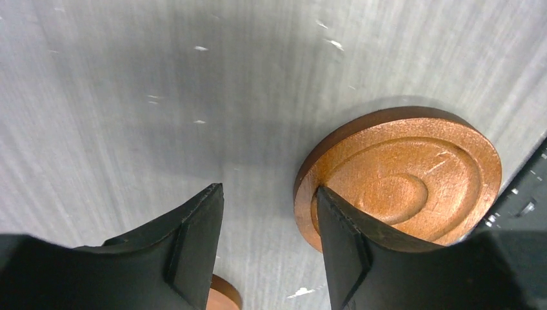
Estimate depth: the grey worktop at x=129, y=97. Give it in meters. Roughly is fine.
roughly 0.13 m
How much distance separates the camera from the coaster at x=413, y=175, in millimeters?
roughly 140 mm
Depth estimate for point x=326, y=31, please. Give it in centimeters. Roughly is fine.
roughly 11 cm
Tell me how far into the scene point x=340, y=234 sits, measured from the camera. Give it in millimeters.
roughly 96 mm
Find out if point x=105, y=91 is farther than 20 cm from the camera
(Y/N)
N
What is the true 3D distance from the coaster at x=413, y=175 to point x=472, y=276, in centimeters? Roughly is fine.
roughly 11 cm
